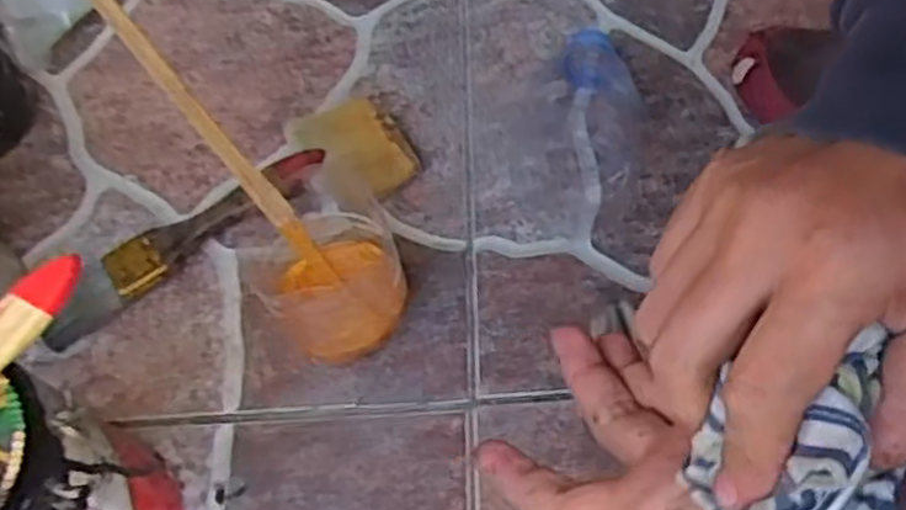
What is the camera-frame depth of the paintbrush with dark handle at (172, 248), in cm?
47.9
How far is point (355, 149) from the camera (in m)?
0.497
